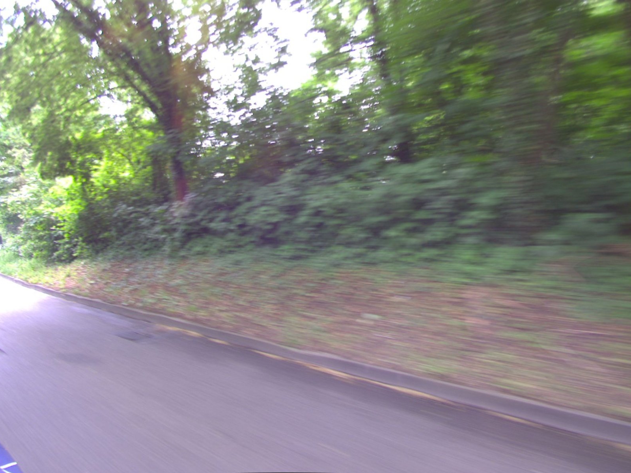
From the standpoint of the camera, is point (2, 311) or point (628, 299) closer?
point (628, 299)

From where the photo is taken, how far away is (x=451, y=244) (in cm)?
663

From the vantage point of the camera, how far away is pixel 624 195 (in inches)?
217

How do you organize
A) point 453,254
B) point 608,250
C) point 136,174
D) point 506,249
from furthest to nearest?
point 136,174 > point 453,254 > point 506,249 > point 608,250

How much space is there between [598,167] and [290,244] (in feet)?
18.8

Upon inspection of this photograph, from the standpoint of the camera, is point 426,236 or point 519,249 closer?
point 519,249

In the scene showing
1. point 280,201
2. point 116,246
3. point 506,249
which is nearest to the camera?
point 506,249

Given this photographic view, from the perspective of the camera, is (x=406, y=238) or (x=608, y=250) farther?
(x=406, y=238)

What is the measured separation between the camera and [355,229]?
8.87 metres

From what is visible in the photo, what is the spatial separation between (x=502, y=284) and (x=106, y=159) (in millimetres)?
14835

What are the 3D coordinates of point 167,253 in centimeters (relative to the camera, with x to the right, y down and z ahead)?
(-408, 46, 1061)

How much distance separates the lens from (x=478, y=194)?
677 centimetres

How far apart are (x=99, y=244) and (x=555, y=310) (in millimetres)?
14249

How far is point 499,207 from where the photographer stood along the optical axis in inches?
248

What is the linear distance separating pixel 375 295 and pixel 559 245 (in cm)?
244

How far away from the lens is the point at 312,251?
802cm

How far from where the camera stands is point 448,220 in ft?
21.6

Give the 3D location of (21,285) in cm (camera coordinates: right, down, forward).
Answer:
(-1058, 172, 1346)

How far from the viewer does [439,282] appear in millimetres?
5906

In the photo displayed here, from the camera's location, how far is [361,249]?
7141 mm

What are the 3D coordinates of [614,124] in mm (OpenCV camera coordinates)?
(5552, -2025, 7734)

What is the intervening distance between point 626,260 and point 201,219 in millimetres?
8298

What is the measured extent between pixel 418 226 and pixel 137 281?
720 centimetres
